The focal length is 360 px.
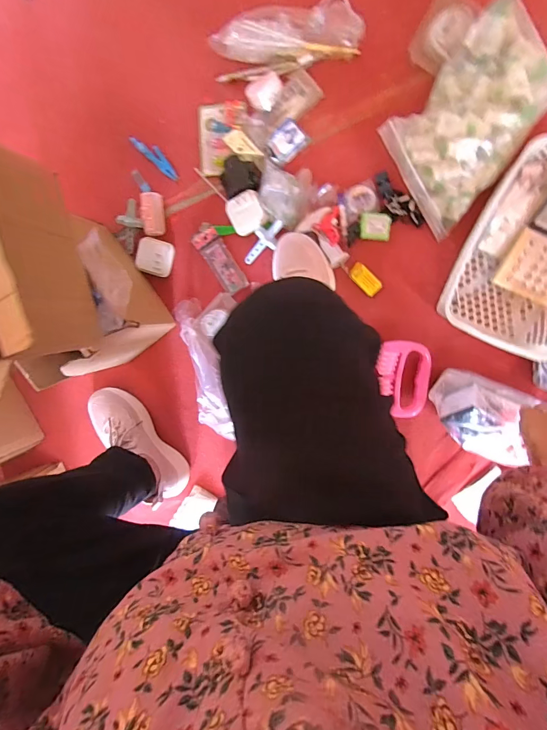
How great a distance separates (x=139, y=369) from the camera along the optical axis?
720mm

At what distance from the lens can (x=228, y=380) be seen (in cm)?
27.0

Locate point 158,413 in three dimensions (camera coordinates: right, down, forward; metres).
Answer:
(-0.230, 0.097, 0.721)

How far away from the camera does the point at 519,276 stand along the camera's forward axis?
583 millimetres

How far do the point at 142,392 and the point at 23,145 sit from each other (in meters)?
0.499

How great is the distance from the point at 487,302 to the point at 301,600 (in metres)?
0.604

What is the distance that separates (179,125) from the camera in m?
0.675

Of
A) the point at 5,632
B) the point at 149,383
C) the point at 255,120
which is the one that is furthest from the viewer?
the point at 149,383

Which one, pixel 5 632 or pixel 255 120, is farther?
pixel 255 120

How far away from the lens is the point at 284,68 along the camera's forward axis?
61.0 cm

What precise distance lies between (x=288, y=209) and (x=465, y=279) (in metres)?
0.333

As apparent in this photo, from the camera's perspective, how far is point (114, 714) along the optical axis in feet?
0.600

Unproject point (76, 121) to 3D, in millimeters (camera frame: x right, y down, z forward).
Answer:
(-368, -455, 675)

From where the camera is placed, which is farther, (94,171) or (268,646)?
(94,171)

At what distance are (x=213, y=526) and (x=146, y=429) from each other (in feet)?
1.501

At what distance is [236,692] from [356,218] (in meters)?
0.633

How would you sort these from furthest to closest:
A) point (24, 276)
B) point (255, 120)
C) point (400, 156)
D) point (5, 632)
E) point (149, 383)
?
1. point (149, 383)
2. point (255, 120)
3. point (400, 156)
4. point (24, 276)
5. point (5, 632)

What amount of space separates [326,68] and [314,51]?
1.41 inches

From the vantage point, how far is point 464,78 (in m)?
0.528

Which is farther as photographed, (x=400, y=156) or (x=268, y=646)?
(x=400, y=156)

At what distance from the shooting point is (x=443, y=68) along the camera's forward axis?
55.8 centimetres

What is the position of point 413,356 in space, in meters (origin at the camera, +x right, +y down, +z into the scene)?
(0.244, -0.014, 0.629)

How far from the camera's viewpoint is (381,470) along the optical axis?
29.7 centimetres
